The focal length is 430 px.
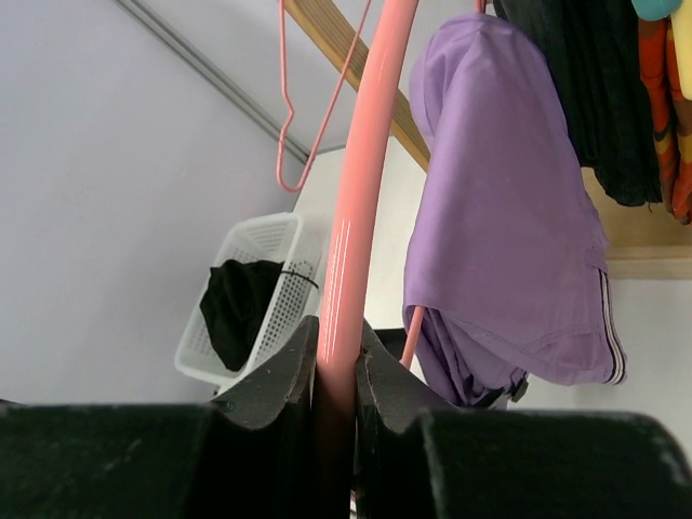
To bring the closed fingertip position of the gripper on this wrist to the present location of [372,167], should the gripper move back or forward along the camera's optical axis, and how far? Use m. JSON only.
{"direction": "back", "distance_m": 0.042}

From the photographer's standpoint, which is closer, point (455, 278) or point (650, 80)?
point (455, 278)

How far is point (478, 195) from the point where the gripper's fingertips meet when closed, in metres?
0.139

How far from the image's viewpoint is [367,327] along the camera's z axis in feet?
0.414

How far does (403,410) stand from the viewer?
0.071 m

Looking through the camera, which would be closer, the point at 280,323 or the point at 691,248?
the point at 691,248

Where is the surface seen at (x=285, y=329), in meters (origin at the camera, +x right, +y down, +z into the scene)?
(-0.111, 0.122, 0.786)

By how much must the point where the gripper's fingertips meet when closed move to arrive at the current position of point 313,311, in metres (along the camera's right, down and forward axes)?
(-0.060, 0.075, 0.678)

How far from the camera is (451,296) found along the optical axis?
0.241 m

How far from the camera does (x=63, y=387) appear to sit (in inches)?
30.40

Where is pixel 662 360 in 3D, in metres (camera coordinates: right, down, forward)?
(0.334, 0.103, 0.442)

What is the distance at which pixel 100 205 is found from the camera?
2.669 feet

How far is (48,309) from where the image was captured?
75.4 cm

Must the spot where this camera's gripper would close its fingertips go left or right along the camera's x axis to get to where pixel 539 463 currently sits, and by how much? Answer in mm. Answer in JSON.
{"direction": "right", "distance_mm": 18}

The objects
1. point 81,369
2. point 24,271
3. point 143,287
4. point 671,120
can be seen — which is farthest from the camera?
point 143,287

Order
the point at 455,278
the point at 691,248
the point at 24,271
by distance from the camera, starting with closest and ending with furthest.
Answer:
the point at 455,278
the point at 691,248
the point at 24,271

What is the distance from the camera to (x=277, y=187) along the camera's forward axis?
1117mm

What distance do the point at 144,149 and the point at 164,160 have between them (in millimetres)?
46

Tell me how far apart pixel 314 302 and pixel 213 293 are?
195 mm

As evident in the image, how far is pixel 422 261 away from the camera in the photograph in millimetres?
237

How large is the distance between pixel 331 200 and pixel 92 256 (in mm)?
499

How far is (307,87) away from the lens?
3.024ft

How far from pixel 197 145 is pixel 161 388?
0.541 meters

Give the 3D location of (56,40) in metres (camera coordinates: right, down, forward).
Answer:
(-0.524, -0.404, 0.760)

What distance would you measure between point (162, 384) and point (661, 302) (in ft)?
2.917

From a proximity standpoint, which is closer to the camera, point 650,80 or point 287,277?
point 650,80

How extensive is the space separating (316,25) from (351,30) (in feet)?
0.174
